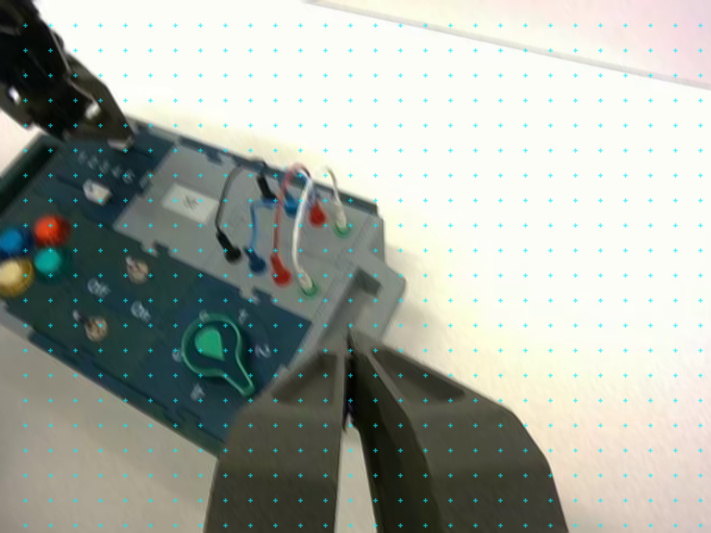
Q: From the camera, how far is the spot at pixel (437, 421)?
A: 81 mm
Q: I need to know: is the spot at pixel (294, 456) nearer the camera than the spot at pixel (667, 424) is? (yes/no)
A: yes
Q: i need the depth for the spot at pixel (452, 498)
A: 71 mm
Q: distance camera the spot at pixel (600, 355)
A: 411 mm
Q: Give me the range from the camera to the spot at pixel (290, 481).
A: 69 mm
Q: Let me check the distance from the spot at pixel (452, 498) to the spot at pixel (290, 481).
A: 24 mm
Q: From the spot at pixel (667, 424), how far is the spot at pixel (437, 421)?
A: 392 mm
